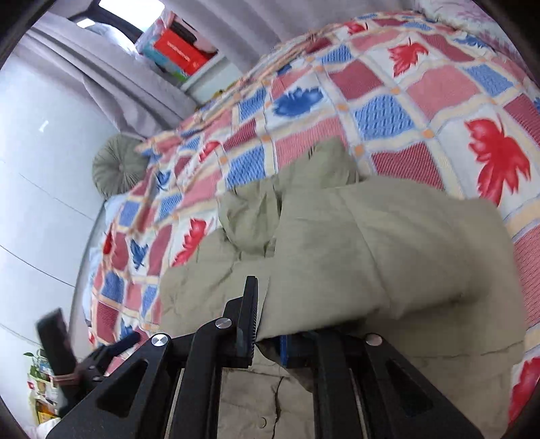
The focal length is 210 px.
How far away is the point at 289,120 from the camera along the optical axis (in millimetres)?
376

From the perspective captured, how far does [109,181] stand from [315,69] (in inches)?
39.68

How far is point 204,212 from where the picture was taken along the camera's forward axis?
0.45 metres

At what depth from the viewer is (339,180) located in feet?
0.75

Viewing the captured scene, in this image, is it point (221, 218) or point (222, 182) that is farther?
point (222, 182)

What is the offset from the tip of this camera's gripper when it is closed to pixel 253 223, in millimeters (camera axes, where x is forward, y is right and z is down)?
(155, -16, -47)

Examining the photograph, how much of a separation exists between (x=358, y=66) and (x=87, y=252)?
49.21 inches

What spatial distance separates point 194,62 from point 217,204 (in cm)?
95.8

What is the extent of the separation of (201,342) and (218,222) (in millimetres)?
372

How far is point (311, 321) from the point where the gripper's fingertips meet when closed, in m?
0.05

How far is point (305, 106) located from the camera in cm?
36.8

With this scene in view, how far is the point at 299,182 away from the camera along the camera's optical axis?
0.854ft

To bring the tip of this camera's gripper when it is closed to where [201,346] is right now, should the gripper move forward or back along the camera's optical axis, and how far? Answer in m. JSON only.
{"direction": "back", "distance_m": 0.066}

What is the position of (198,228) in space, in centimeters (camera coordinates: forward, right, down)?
(45.7, -14.9, -0.6)

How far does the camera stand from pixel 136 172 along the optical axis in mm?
872

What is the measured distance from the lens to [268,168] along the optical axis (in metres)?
0.39

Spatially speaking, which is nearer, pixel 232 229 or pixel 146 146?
pixel 232 229

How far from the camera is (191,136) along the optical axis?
68.3 centimetres

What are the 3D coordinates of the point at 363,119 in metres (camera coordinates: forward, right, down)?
(0.284, 0.167, -0.188)

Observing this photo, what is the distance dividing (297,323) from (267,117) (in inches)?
17.12

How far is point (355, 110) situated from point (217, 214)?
1.132 feet

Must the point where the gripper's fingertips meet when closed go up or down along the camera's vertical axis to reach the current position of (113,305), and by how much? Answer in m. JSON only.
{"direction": "down", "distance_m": 0.221}

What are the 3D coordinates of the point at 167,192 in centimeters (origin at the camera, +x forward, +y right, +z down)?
(60.6, -30.7, -12.3)

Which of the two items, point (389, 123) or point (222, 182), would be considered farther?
point (222, 182)

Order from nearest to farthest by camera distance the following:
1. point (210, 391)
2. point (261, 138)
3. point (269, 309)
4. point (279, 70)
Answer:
point (210, 391) → point (269, 309) → point (261, 138) → point (279, 70)

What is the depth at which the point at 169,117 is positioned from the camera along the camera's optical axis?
906mm

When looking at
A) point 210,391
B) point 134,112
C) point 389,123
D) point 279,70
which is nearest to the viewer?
point 210,391
